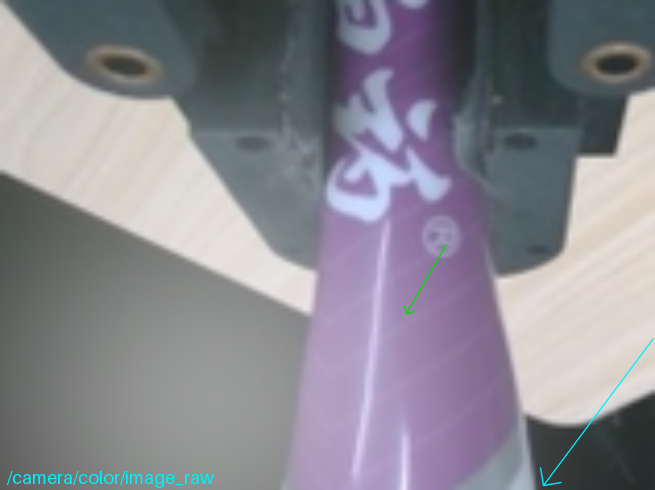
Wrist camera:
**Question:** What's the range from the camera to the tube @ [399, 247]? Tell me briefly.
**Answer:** Approximately 8.5 centimeters.

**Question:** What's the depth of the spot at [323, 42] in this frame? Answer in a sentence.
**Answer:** I'd estimate 8.8 centimeters.

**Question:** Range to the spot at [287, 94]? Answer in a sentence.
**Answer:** It's 7.9 centimeters away.

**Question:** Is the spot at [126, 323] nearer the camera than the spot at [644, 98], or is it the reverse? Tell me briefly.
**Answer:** The spot at [644, 98].

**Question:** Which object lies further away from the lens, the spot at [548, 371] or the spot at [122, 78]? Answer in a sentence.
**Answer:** I think the spot at [548, 371].

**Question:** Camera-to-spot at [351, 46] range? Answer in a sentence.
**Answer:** It's 8.8 centimeters away.

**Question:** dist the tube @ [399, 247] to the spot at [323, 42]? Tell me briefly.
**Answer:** Somewhere around 2.2 centimeters.

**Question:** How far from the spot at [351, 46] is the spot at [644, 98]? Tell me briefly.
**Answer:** 28.9 centimeters or so.

